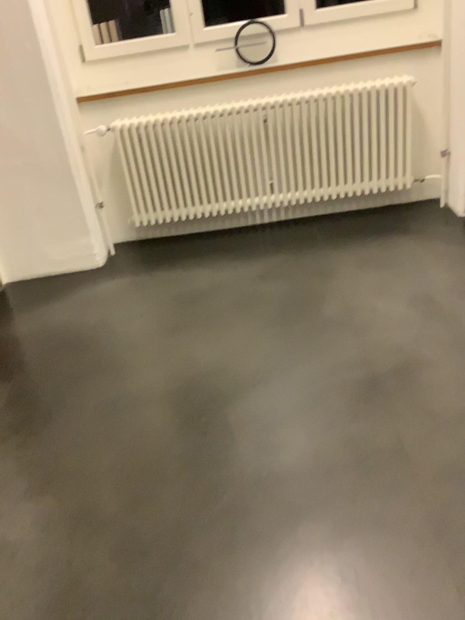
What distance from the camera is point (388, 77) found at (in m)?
3.51

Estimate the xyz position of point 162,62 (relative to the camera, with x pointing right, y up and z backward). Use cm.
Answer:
(-39, 139, -350)

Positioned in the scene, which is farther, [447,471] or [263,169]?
[263,169]

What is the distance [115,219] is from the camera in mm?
3661

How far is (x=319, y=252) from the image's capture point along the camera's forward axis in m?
3.34

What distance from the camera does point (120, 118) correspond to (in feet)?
11.2

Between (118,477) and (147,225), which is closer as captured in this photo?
(118,477)

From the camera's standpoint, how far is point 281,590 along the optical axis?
1.57 m

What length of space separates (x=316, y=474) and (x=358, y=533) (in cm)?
25

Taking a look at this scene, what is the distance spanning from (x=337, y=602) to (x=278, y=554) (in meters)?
0.20

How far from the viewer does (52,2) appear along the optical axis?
10.5ft

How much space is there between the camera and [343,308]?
2.77 metres

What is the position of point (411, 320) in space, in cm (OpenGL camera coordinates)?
(74, -4, -260)

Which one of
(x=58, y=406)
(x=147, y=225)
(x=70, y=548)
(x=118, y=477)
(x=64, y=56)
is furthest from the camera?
(x=147, y=225)

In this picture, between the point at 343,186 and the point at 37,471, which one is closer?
the point at 37,471

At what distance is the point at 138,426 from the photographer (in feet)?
7.31

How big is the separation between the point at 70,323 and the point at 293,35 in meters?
1.97

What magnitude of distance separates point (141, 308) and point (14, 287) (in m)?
0.88

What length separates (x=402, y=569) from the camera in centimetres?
158

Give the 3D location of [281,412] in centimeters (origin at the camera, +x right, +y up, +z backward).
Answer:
(17, -36, -220)

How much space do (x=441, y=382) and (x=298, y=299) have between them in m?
0.86

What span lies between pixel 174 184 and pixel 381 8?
149 centimetres

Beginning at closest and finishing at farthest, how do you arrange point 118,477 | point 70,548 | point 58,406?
point 70,548, point 118,477, point 58,406
